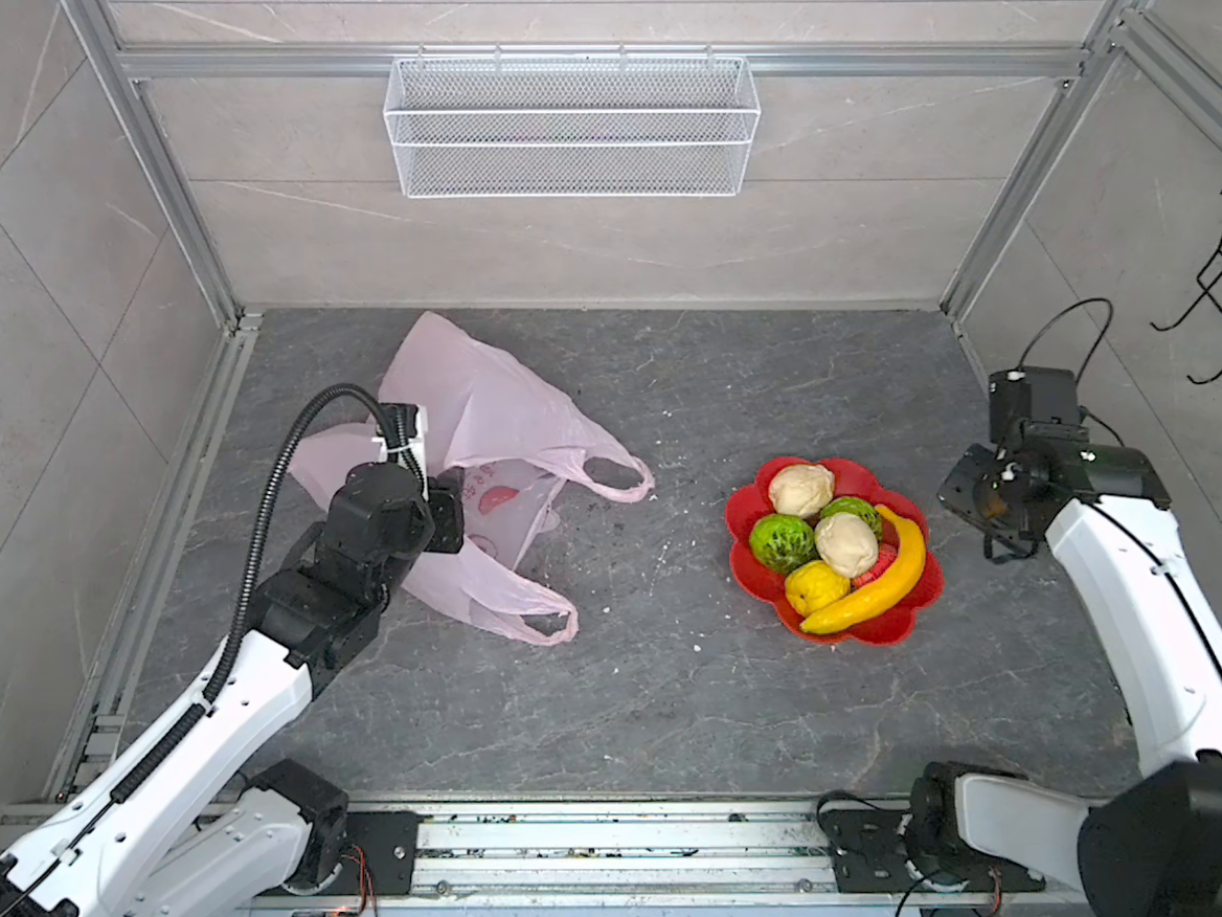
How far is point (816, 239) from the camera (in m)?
1.17
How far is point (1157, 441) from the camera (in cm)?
87.0
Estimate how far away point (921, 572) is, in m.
0.86
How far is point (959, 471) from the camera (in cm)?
73.5
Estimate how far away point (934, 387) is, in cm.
113.7
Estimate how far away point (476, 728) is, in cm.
83.2
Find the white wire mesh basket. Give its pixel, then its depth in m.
(459, 138), 0.955 m
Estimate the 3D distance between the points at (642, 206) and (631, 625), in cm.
59.6
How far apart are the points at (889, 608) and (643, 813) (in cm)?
34.7
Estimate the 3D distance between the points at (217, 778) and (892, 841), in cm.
64.2
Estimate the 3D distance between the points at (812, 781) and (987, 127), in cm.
84.9
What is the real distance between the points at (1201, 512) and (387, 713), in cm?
90.0
